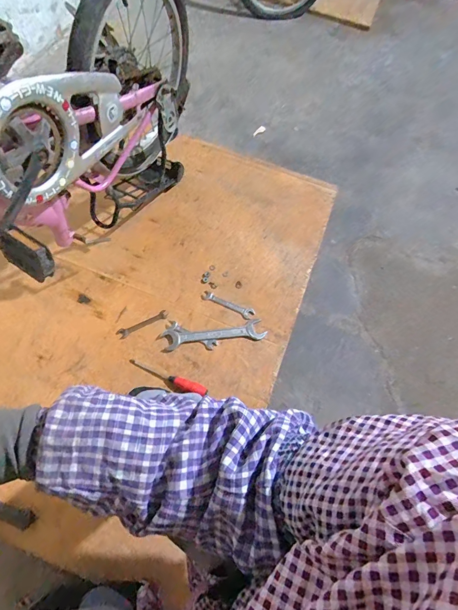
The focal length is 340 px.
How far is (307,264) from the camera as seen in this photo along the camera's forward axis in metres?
1.060

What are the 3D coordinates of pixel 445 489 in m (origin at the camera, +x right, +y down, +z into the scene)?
(0.104, 0.089, 0.164)

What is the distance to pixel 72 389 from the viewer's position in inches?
13.86

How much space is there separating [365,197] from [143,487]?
123.7 cm

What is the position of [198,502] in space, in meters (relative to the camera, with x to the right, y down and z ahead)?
(-0.028, 0.179, 0.309)

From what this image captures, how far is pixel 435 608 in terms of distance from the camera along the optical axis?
0.133m

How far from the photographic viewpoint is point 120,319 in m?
0.942

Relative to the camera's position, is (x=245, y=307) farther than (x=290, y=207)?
No

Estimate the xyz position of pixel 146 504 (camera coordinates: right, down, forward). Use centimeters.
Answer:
(-7.5, 18.2, 31.2)

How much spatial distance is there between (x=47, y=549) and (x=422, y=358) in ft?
3.491

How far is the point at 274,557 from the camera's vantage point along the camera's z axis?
0.273m

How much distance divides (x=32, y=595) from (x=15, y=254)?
29.22 inches

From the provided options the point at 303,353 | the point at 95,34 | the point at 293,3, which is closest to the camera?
the point at 95,34

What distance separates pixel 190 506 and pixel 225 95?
149.7 centimetres

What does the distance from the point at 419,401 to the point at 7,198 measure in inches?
42.15

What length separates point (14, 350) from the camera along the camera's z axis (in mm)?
893

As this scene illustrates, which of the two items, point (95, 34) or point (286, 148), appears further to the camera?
point (286, 148)

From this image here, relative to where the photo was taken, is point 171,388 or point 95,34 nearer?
point 95,34

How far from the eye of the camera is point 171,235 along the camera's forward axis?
106.2 centimetres

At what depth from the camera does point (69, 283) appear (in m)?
0.964

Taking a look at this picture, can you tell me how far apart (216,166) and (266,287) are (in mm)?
453

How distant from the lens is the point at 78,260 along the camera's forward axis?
1.002 metres

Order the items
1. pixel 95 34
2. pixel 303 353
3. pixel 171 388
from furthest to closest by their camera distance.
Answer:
pixel 303 353, pixel 171 388, pixel 95 34
